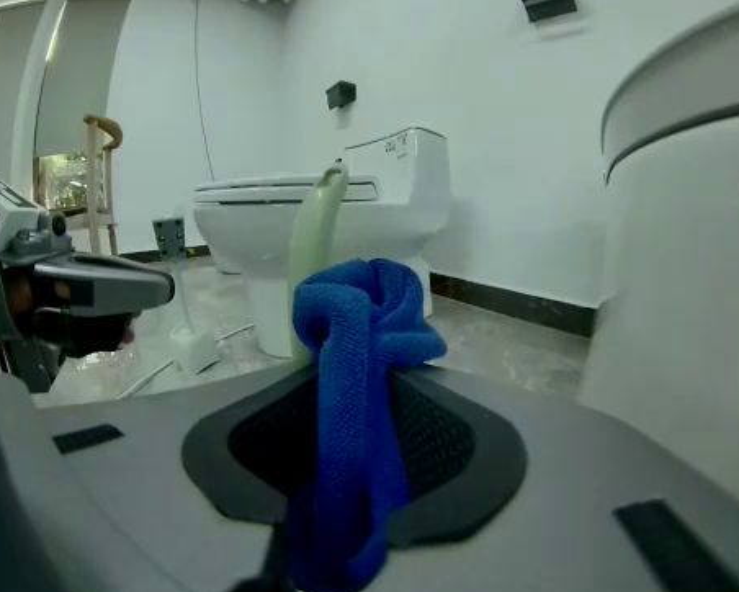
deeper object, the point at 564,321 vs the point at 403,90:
the point at 403,90
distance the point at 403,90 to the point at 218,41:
2001 millimeters
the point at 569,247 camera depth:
627 millimeters
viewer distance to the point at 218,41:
1239 millimeters
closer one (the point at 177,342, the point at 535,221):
the point at 177,342
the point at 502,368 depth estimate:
586 millimeters
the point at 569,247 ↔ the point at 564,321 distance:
233 millimeters
